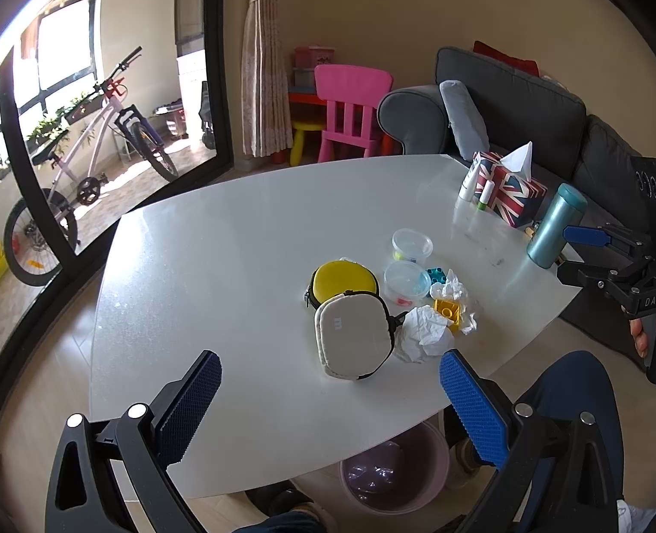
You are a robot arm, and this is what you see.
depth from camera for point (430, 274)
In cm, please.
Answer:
about 32.3 cm
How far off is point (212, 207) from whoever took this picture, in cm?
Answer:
about 45.4 cm
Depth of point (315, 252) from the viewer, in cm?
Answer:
about 37.5 cm
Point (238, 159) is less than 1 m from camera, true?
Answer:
no
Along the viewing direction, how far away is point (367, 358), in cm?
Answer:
about 24.4 cm
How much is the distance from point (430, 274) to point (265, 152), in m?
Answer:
about 1.319 m
